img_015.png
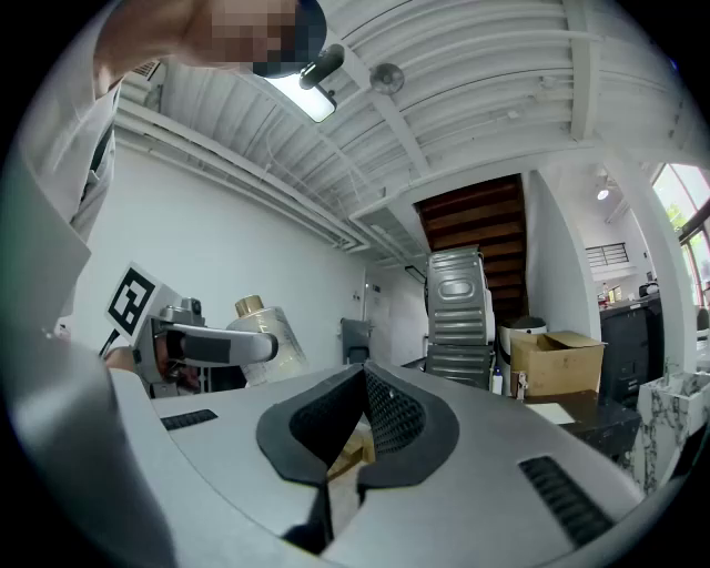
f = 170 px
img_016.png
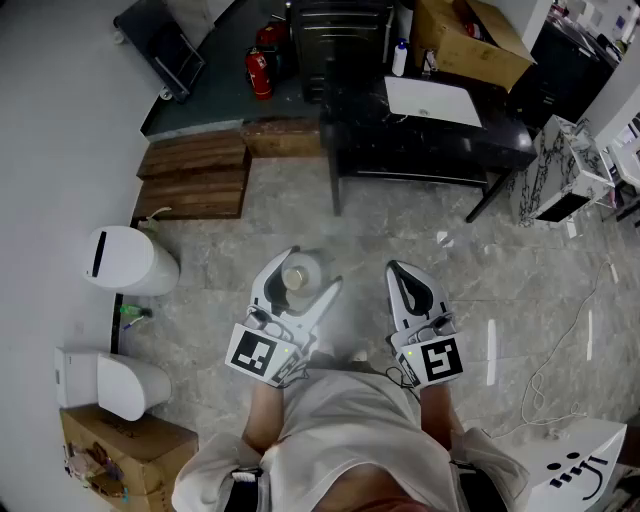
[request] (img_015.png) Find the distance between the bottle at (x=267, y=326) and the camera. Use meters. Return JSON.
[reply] {"result_m": 0.14}
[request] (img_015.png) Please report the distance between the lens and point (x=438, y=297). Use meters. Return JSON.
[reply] {"result_m": 1.35}
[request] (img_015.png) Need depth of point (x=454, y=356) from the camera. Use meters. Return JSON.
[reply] {"result_m": 1.14}
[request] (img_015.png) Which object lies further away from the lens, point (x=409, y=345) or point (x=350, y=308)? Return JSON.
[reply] {"result": "point (x=409, y=345)"}
